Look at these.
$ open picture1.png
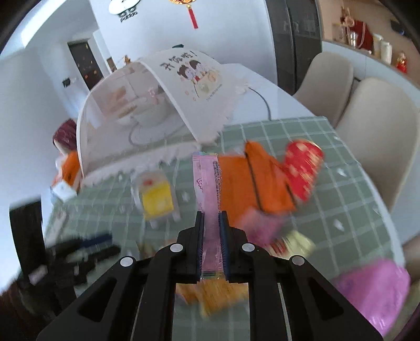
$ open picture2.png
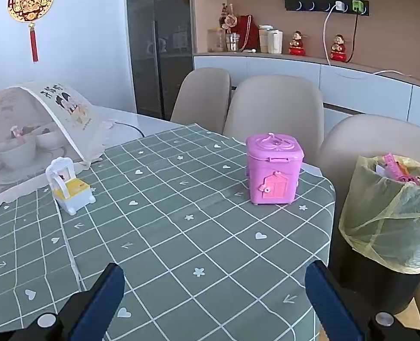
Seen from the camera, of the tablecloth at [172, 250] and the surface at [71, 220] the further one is the surface at [71, 220].
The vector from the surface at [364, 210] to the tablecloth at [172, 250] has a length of 31.9cm.
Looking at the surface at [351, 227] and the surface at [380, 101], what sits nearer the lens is the surface at [351, 227].
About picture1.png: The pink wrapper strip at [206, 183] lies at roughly 13.7cm from the camera.
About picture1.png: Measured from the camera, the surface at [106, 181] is 37.6cm away.
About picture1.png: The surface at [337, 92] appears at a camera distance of 56.5cm.
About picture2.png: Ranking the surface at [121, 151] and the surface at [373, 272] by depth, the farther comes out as the surface at [121, 151].
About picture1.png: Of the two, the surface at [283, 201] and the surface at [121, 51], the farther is the surface at [121, 51].
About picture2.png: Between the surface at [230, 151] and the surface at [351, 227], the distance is 31.2cm.
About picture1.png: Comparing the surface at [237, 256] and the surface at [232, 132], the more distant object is the surface at [232, 132].
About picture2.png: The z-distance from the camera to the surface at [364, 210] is 39.1cm.
